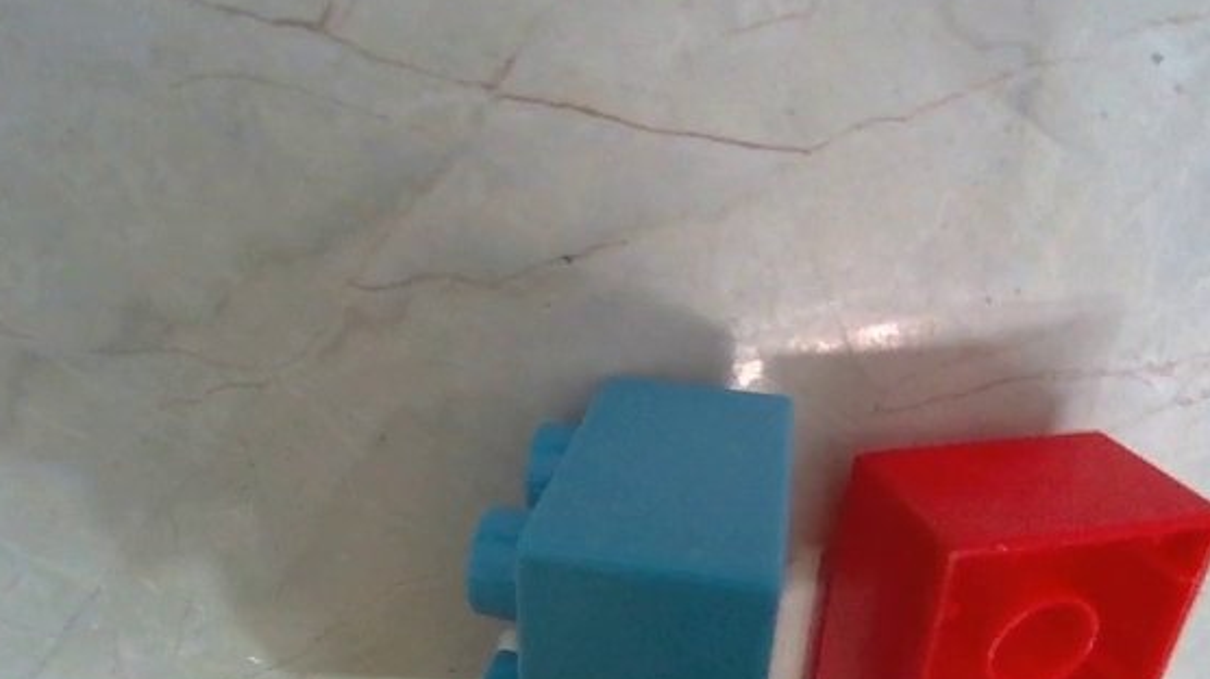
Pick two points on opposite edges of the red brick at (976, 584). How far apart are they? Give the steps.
Physical span ~ 3.9 cm
Edge pixels: (833, 524), (1167, 664)
Span in the image = sqrt((1167 - 833)**2 + (664 - 524)**2) = 362 px
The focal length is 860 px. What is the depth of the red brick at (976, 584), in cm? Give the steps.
Distance = focal length * physical span / span in the image = 860 * 3.9 / 362 = 9.3 cm
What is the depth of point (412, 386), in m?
0.085
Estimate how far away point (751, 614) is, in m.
0.060
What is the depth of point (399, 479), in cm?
8.9
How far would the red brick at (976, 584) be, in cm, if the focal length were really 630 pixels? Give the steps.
Distance = focal length * physical span / span in the image = 630 * 3.9 / 362 = 6.8 cm
